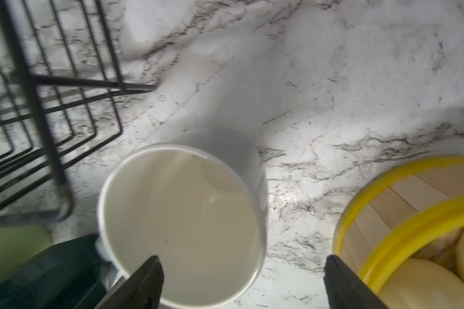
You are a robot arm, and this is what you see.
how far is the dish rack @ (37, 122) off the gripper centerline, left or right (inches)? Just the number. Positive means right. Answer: -3
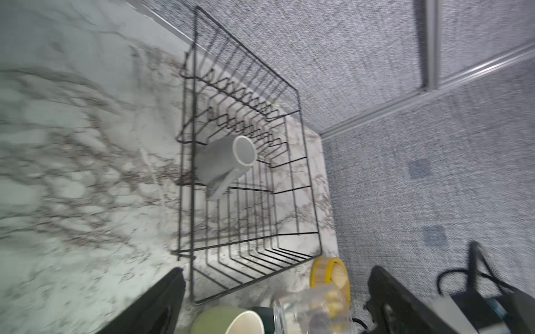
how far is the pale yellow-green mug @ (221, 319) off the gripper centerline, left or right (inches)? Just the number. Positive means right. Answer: -3
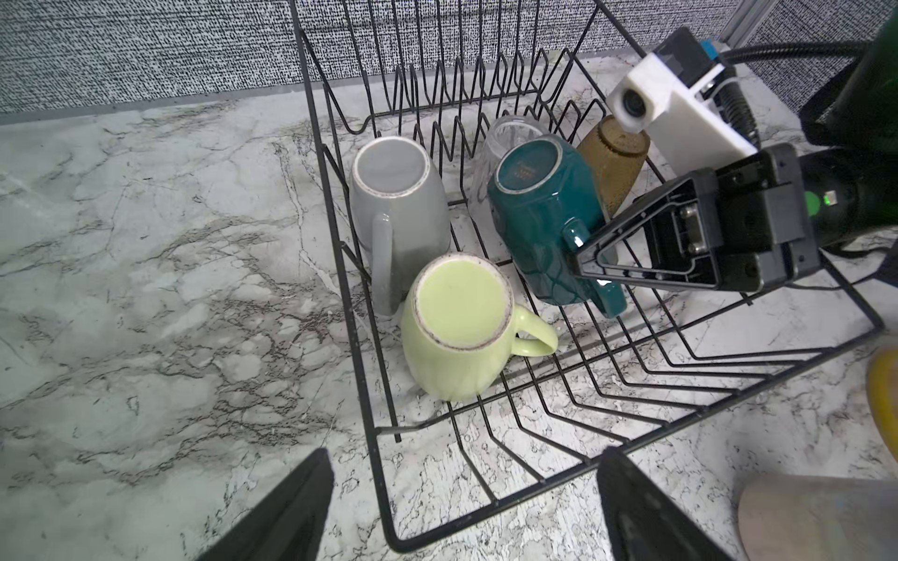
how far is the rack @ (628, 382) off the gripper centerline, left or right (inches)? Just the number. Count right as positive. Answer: 6
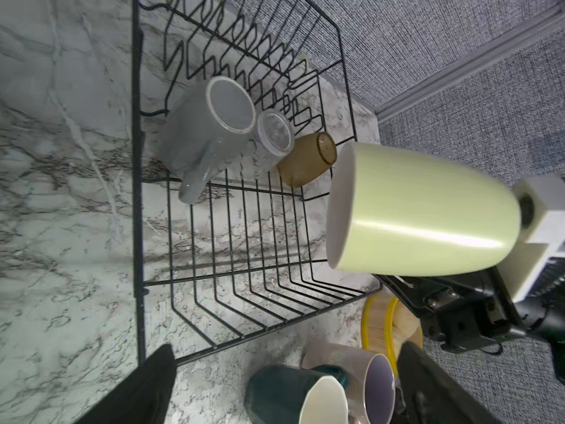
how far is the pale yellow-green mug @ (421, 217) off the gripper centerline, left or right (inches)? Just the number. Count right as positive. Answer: 3
